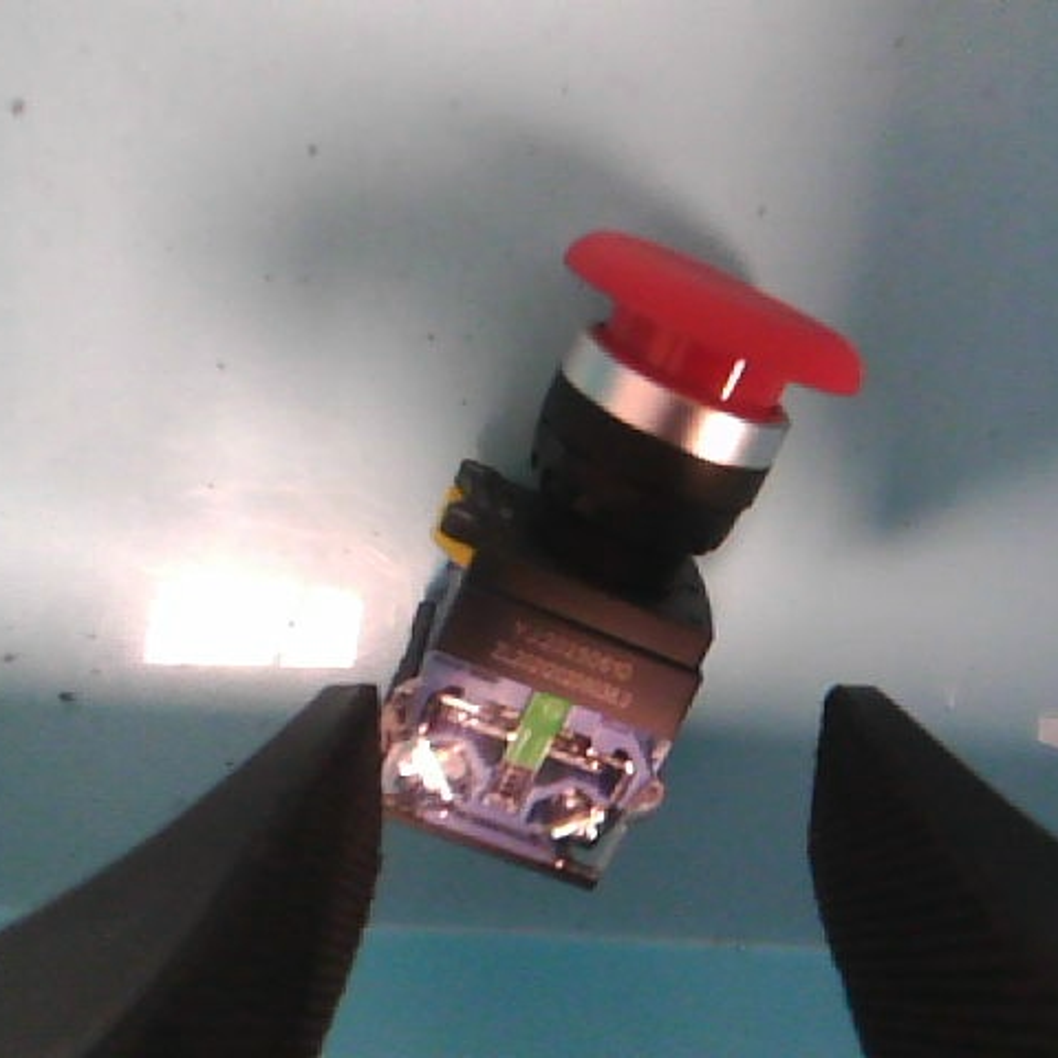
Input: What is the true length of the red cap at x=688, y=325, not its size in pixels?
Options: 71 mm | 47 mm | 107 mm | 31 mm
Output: 31 mm
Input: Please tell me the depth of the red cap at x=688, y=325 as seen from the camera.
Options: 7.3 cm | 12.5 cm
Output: 12.5 cm
